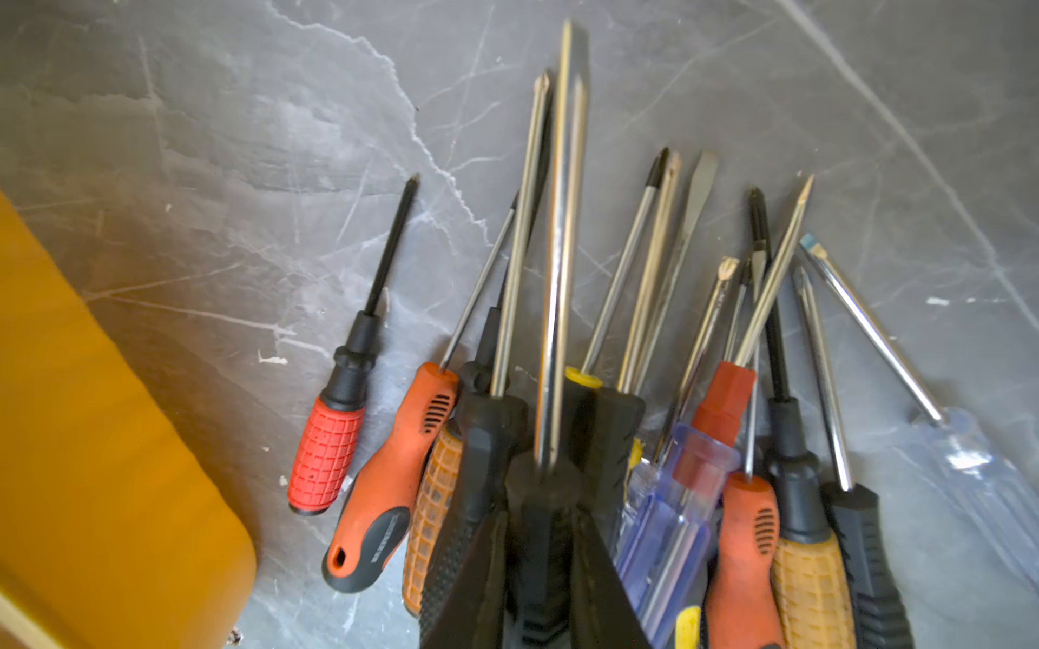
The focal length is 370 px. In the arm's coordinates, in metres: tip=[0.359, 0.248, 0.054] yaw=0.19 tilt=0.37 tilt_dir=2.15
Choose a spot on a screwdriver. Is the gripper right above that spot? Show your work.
Screwdriver: at (322, 456)
Where the gripper would land: (527, 533)
Gap right in the picture ≈ -0.079 m
Gap up in the picture ≈ 0.000 m
Picture right, in the arm's axes = (cos(yaw), sin(yaw)) = (cos(0.19), sin(0.19)) = (0.982, 0.189)
Picture up, in the arm's axes = (-sin(yaw), cos(yaw)) = (-0.189, 0.982)
Move = gap right · picture right + gap up · picture up = -0.079 · (0.982, 0.189) + 0.000 · (-0.189, 0.982) = (-0.078, -0.015) m
New position = tip + move = (0.359, 0.248) + (-0.078, -0.015) = (0.281, 0.233) m
Distance to move = √((-0.078)² + (-0.015)²) = 0.079 m
Lined up (within 0.02 m)? 0.079 ≥ 0.02, so no
